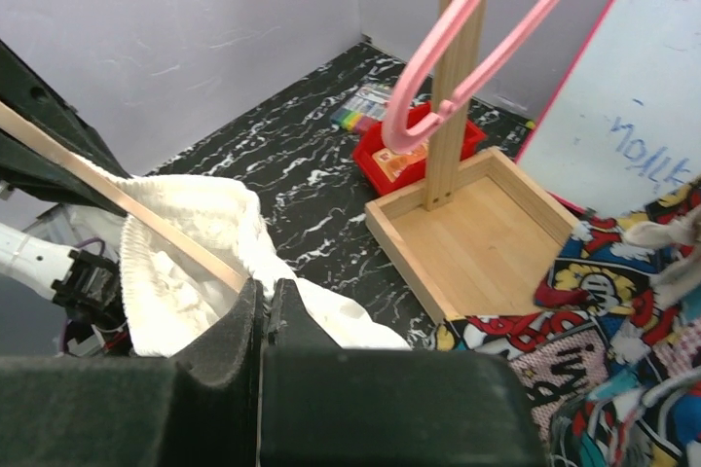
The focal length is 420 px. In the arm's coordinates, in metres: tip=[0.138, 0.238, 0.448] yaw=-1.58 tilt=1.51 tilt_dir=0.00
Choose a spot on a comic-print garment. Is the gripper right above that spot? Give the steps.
Comic-print garment: pixel (604, 354)
Spot straight below the gripper: below the picture
Offset right in the picture ≈ 0.263 m
Offset up in the picture ≈ 0.076 m
Picture right, in the arm's axes = (cos(yaw), sin(yaw)) = (cos(-1.58), sin(-1.58)) = (-0.009, -1.000)
Picture up, in the arm's axes = (-sin(yaw), cos(yaw)) = (1.000, -0.009)
Move = offset right × picture right + offset up × picture up = 0.263 × (-0.009, -1.000) + 0.076 × (1.000, -0.009) = (0.074, -0.264) m
New position = tip + move = (0.138, 0.238) + (0.074, -0.264) = (0.212, -0.026) m
Distance to move = √(0.074² + (-0.264)²) = 0.274 m
Lined up (within 0.02 m)? 0.274 ≥ 0.02, so no
